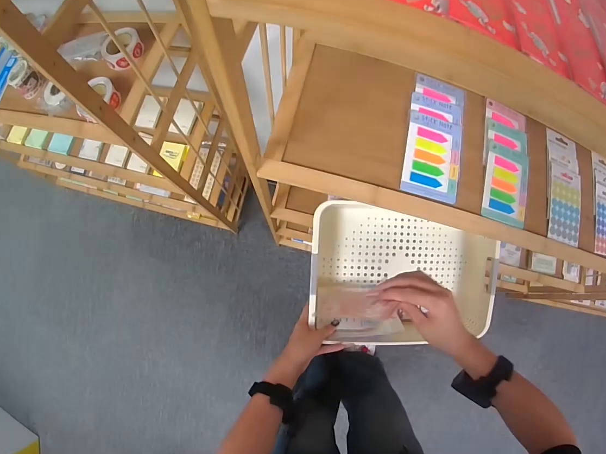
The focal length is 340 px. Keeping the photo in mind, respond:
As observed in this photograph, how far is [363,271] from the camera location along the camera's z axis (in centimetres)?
64.7

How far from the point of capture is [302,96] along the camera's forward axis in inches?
15.64

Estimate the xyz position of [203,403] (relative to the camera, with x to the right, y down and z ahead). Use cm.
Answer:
(-38.6, 69.8, 114.5)

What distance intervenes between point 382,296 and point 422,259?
0.275 metres

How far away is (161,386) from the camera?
1.143 metres

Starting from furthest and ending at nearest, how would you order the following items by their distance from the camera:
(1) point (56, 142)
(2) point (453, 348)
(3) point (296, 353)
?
1. (1) point (56, 142)
2. (3) point (296, 353)
3. (2) point (453, 348)

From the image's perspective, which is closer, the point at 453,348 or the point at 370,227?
the point at 453,348

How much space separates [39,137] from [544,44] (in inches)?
37.57

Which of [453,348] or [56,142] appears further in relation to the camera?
[56,142]

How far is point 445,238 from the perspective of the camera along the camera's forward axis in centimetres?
64.4

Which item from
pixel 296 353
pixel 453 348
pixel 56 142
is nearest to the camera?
pixel 453 348

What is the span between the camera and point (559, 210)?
39.3cm

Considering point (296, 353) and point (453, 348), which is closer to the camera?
point (453, 348)

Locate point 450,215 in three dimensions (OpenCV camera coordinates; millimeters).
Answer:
(184, -14, 390)

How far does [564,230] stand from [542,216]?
0.054 metres

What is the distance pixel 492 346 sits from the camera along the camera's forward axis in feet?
4.245

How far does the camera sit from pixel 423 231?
642 mm

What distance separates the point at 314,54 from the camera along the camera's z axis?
40.4 centimetres

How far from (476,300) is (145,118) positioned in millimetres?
808

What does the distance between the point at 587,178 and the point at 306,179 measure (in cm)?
47.5

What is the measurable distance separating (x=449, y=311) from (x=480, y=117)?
26.8cm

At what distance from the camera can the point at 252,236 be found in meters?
1.295

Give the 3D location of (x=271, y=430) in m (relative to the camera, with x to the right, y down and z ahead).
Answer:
(-0.042, 0.280, 0.396)
